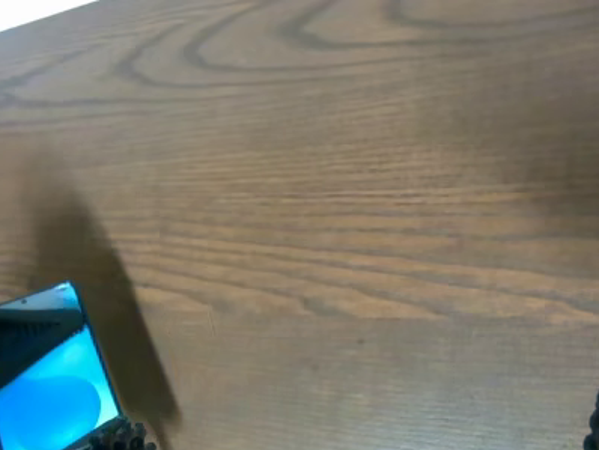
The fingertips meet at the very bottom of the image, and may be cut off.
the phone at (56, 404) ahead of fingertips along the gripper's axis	7.7 in.
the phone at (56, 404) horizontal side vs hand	Left.
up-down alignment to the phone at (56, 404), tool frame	6.1 in down.
